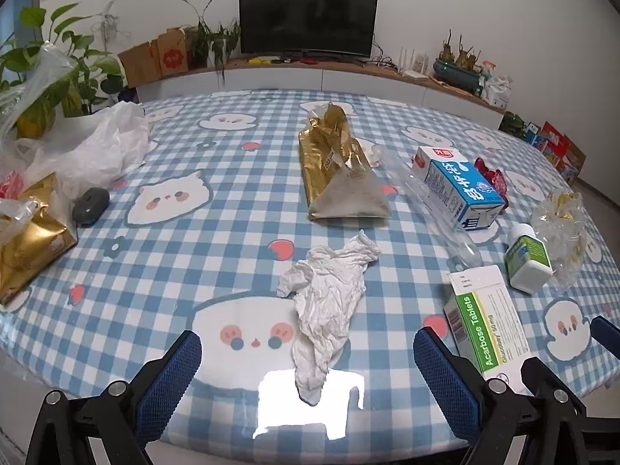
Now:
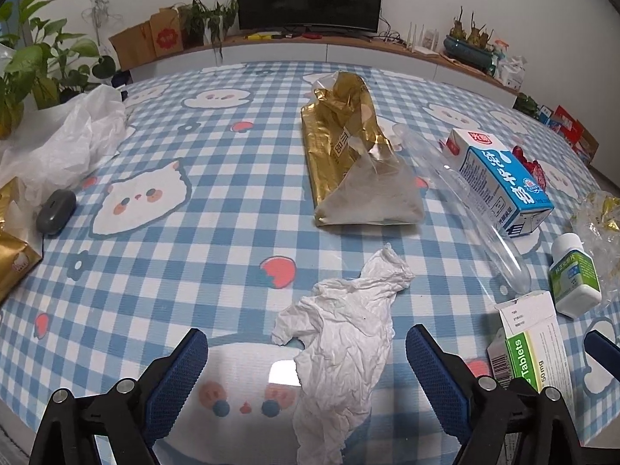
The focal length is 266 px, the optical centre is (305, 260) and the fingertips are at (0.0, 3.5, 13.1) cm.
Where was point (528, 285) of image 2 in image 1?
[479, 263]
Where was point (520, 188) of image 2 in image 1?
[472, 189]
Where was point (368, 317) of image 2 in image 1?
[344, 270]
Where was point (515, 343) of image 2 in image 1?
[464, 299]
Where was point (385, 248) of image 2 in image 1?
[360, 234]
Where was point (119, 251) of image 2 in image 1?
[154, 236]
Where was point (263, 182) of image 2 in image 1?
[270, 189]
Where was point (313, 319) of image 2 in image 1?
[307, 274]
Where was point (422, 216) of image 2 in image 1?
[389, 212]
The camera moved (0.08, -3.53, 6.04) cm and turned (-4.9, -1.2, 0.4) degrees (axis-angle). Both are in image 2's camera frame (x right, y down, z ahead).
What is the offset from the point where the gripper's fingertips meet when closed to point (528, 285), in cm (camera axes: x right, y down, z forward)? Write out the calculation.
In image 1: (479, 263)
Lens distortion: too large to triangulate
Depth ≈ 15.2 cm
Right of the camera ≈ 17.3 cm
Down from the camera ≈ 1.9 cm
From the fingertips = (right, down, depth) − fingertips = (17.3, 1.9, 15.2) − (0.0, 3.5, 13.1) = (17.3, -1.6, 2.1) cm
Would closing now pinch that exact spot? no
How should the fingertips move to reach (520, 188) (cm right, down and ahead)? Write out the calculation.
In image 1: (472, 189)
Lens distortion: too large to triangulate
Depth ≈ 16.2 cm
Right of the camera ≈ 17.9 cm
Down from the camera ≈ -6.0 cm
From the fingertips = (right, down, depth) − fingertips = (17.9, -6.0, 16.2) − (0.0, 3.5, 13.1) = (17.9, -9.5, 3.1) cm
Would closing now pinch that exact spot? no
